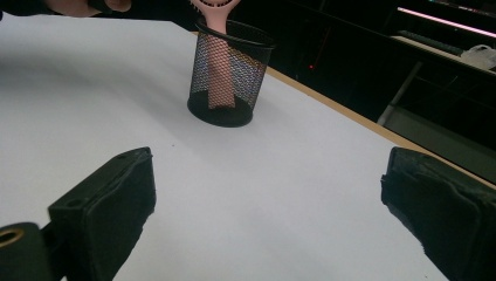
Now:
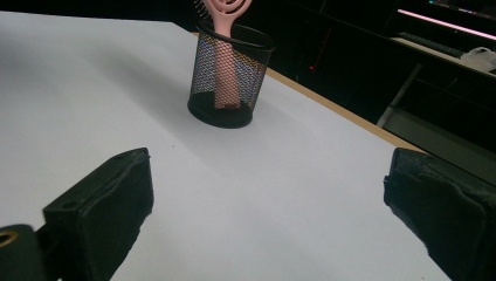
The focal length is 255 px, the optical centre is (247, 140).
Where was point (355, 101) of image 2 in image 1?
[355, 99]
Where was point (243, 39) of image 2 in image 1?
[242, 36]
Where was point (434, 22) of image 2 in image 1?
[434, 20]
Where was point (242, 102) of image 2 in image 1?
[242, 101]
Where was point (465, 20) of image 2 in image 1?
[464, 18]
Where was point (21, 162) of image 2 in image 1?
[20, 162]
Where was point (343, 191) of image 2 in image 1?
[344, 189]
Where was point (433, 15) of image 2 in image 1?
[432, 13]
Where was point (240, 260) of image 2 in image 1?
[240, 259]
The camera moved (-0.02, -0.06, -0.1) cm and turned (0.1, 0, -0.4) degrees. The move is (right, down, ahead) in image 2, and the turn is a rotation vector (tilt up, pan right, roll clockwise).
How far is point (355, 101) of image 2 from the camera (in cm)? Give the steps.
Match in image 1: (355, 99)
Lens distortion: small
With the camera's turn undone = (355, 99) rotated by (-0.1, 0, 0.4) degrees = (355, 100)
Parallax in y = 100 - 101 = -1 px, too small to triangulate
Depth ≈ 166.7 cm
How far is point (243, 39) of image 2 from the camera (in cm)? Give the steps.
Match in image 1: (242, 36)
Lens distortion: small
With the camera's turn undone = (242, 36) rotated by (-0.1, 0, 0.4) degrees = (243, 36)
Parallax in y = 36 - 39 = -3 px, too small to triangulate
Depth ≈ 30.3 cm
